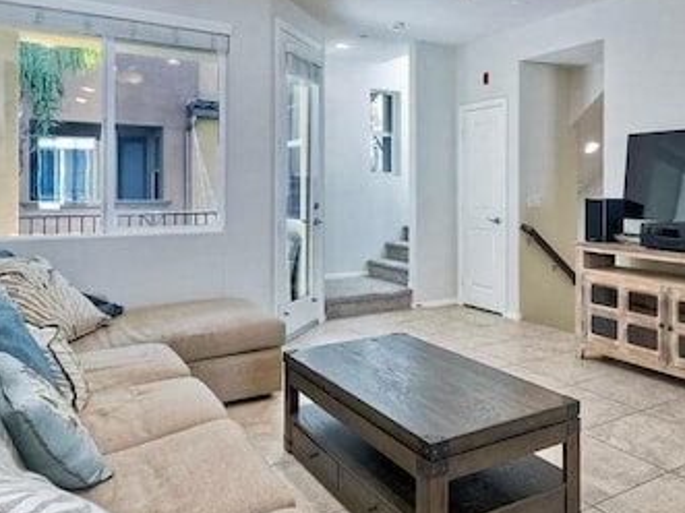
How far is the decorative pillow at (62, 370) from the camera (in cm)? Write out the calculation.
Opposite edges: (37, 325), (82, 411)
True size ≈ 35.9 cm
Size in pixels = √((82 − 37)² + (411 − 325)²) = 97 px
Focal length ≈ 600 px
Depth = focal length × true size ÷ size in pixels = 600 × 35.9 ÷ 97 = 222.1 cm
